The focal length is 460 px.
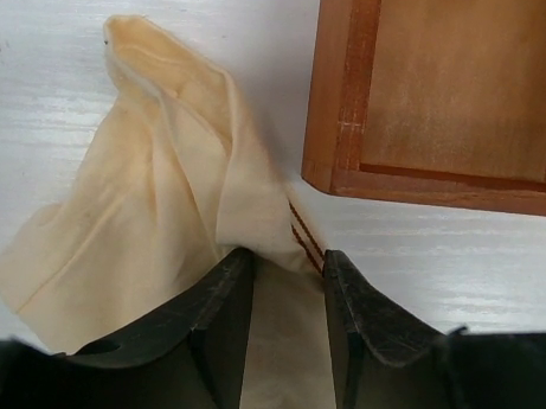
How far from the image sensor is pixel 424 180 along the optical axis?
108 millimetres

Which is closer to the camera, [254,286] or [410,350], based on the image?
[410,350]

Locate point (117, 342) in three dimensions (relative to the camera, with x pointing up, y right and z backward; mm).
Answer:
(-23, -25, -78)

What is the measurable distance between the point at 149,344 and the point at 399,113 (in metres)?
0.110

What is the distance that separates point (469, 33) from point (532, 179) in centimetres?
5.5

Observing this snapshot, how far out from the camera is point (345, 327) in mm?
84

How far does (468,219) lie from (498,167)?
2.1 cm

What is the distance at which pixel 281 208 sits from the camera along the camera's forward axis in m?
0.147

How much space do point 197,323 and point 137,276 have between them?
69 mm

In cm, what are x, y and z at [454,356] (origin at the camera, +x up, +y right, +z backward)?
(-1.1, 1.3, -3.3)

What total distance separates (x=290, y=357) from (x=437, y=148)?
0.282 ft

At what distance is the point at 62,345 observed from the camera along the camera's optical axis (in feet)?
0.501

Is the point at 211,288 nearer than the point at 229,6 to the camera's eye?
Yes

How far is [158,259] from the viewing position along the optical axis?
0.147 metres

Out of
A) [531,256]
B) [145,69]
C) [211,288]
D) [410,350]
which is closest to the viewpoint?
[410,350]

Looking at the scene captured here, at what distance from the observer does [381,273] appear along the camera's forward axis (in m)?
0.160

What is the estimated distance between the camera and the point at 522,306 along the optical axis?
166mm

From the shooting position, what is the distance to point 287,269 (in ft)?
0.498

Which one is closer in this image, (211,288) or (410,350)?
(410,350)

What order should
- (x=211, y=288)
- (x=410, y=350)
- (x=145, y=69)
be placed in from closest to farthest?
(x=410, y=350), (x=211, y=288), (x=145, y=69)

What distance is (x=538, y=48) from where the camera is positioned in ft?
0.492

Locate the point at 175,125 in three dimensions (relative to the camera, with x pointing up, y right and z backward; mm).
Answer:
(24, -29, -142)
